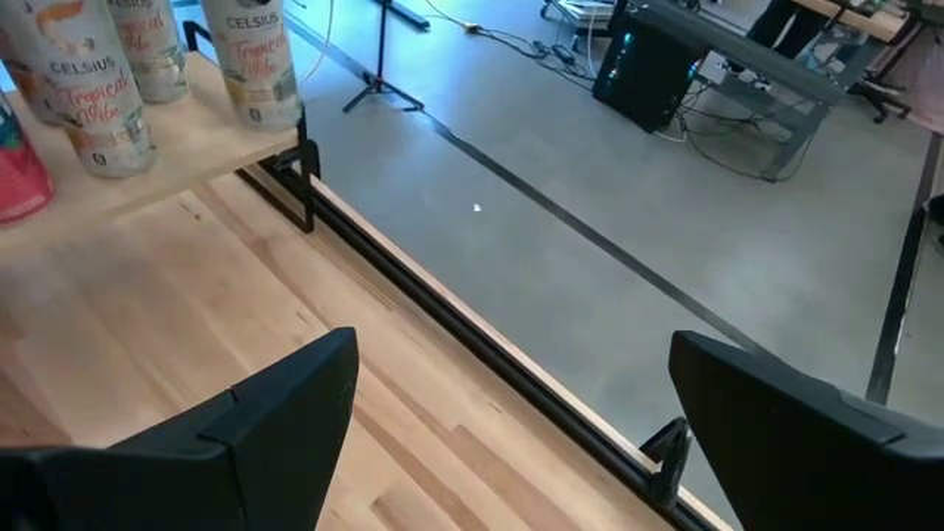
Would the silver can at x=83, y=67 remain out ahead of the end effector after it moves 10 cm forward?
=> Yes
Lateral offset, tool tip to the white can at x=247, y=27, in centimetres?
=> 18.7 cm left
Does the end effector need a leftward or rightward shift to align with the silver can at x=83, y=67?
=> Left
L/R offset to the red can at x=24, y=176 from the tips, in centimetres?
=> 33.5 cm left
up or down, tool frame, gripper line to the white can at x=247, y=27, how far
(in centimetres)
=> 9.8 cm up
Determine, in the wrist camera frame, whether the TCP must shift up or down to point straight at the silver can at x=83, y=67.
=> Up
